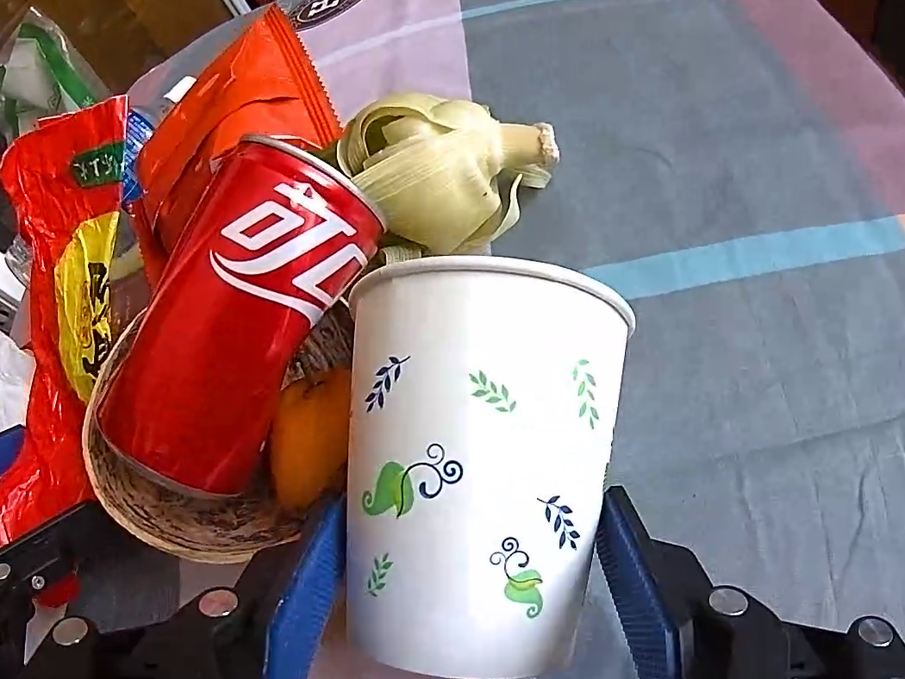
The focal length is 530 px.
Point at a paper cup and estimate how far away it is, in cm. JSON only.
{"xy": [483, 469], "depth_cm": 9.5}
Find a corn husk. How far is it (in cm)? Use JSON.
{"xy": [446, 176], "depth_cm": 14.8}
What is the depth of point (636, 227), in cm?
17.6
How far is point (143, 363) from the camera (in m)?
0.118
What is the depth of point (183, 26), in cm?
79.5
